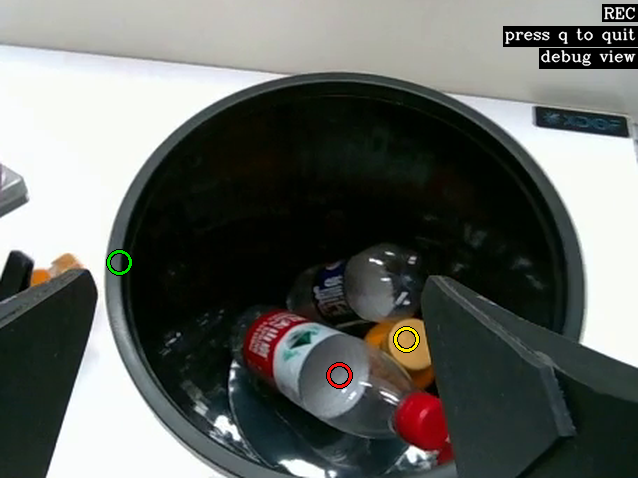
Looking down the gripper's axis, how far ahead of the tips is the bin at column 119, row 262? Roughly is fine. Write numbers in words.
Eight centimetres.

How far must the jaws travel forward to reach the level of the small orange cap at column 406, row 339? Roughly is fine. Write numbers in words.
Eleven centimetres.

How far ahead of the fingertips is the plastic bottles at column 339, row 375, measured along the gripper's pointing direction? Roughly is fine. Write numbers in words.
Nine centimetres.

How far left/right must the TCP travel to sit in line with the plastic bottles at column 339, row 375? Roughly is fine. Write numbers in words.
Right five centimetres.

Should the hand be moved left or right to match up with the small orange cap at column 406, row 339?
Right.

